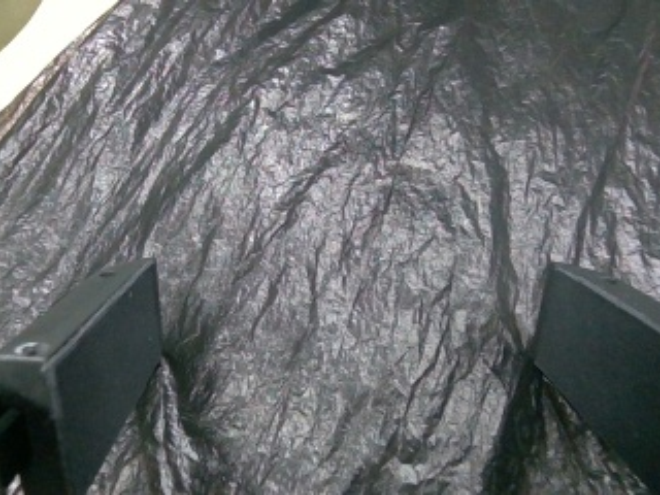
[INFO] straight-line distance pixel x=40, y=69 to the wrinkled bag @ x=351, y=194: 4.3 inches
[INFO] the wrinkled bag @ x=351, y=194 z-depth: 4.8 inches
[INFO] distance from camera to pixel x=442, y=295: 4.3 inches
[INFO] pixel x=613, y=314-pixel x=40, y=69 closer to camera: pixel x=613, y=314
